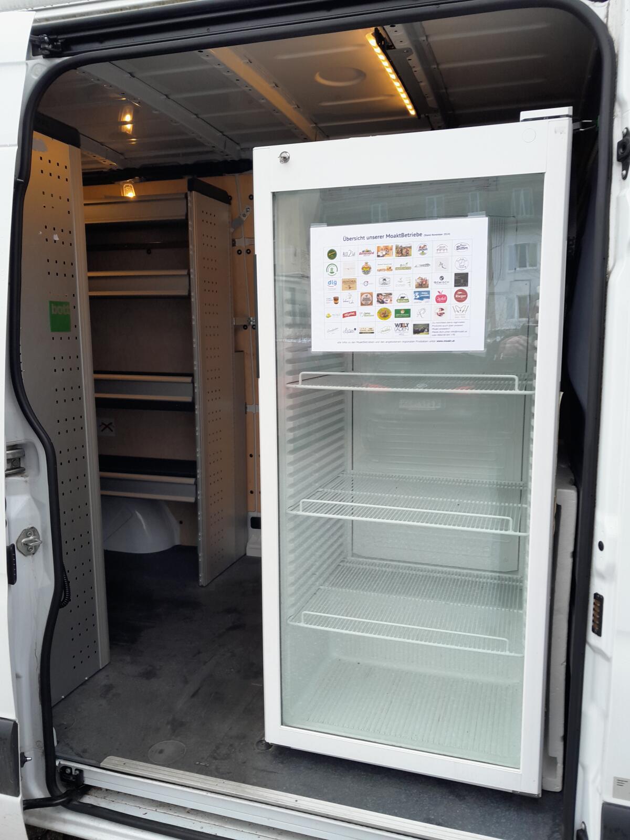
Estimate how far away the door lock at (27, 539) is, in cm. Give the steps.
Edge pixels: (28, 527), (28, 556)
True size ~ 7.5 cm
Size in pixels = 556 - 527 = 29 px
Focal length ~ 630 px
Distance from the camera = focal length * true size / size in pixels = 630 * 7.5 / 29 = 162.9 cm
